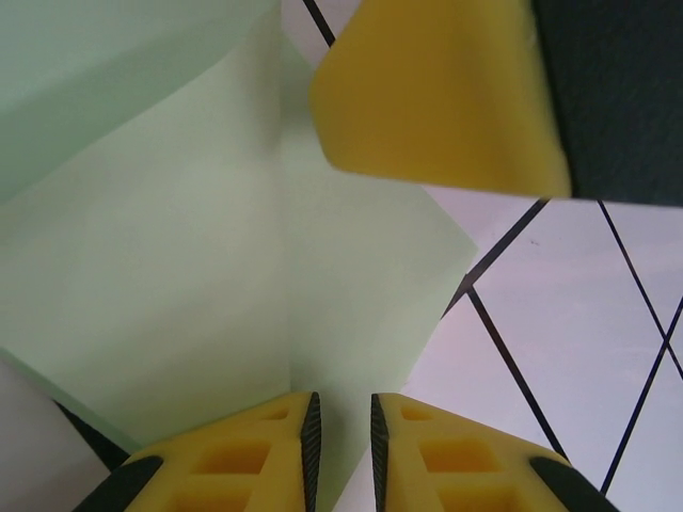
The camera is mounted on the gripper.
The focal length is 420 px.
From the tips of the fingers, how far forward along the approach axis is the pale green paper located at (378, 260)? Give it in cm. No need to be exact.

~4 cm

Find the gripper displacement, left-right and up-down in the camera view, that aligns it with the pale green paper located at (378, 260). Give it in cm. No need to be exact.

Right by 1 cm, up by 2 cm

